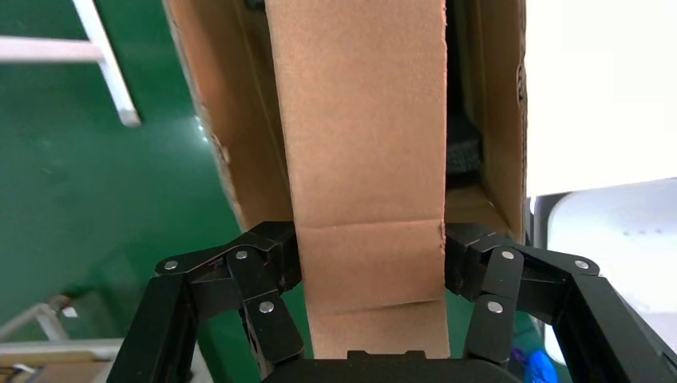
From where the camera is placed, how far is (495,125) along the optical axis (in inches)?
15.06

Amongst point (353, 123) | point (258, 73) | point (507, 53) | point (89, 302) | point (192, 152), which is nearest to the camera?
point (353, 123)

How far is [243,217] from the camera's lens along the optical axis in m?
0.371

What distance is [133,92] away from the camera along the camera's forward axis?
1239 millimetres

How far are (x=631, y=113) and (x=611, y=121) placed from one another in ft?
0.077

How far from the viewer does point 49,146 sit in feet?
4.613

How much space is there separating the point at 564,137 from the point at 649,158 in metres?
0.127

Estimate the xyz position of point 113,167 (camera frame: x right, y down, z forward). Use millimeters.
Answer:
(-922, -117, 1409)

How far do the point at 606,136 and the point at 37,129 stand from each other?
183.2 cm

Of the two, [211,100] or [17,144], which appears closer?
[211,100]

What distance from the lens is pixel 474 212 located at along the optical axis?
449mm

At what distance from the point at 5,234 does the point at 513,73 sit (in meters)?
2.247

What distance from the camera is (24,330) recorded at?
4.868 ft

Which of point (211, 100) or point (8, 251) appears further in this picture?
point (8, 251)

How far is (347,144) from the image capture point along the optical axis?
115 mm

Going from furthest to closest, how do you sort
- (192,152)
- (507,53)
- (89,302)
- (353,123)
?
(89,302), (192,152), (507,53), (353,123)

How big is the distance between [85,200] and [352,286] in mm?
1782

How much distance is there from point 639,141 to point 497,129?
0.934ft

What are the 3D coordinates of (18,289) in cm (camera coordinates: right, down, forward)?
(-169.3, 49.5, 182.0)

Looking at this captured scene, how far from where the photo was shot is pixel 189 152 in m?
1.326

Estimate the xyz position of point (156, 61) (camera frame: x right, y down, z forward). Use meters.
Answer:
(-0.625, -0.459, 1.174)

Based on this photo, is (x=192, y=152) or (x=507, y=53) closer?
(x=507, y=53)

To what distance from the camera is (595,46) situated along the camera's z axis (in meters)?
0.445
